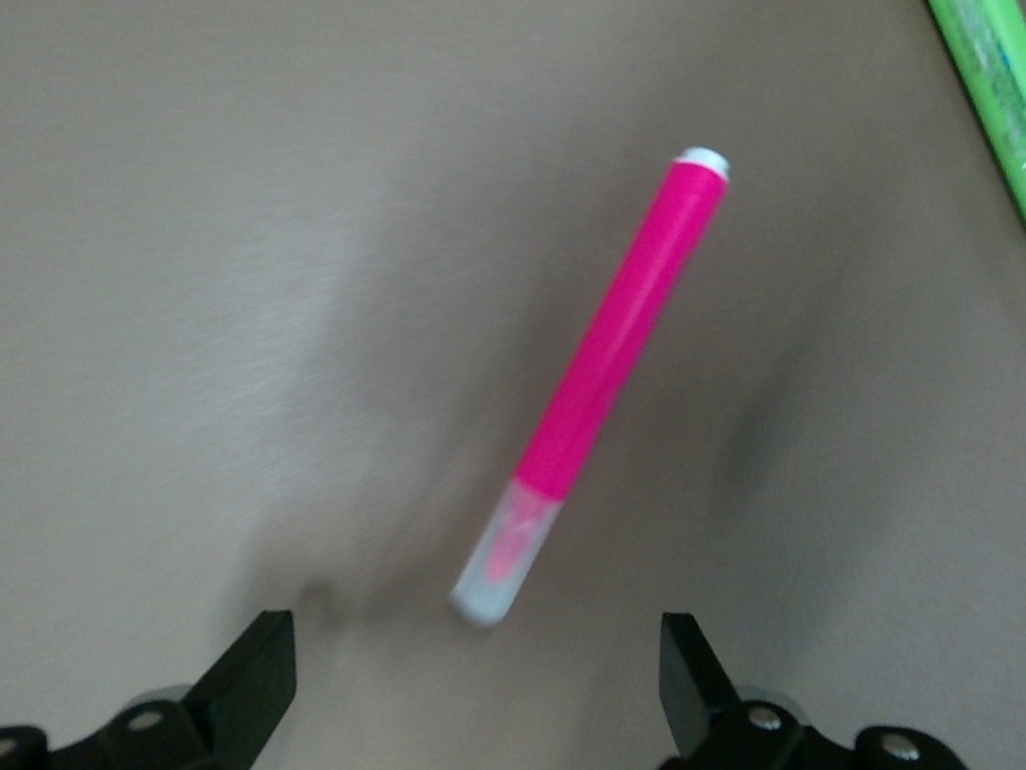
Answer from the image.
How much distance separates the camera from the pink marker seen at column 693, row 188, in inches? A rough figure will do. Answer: ~6 inches
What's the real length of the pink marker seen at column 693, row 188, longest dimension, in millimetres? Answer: ~135 millimetres
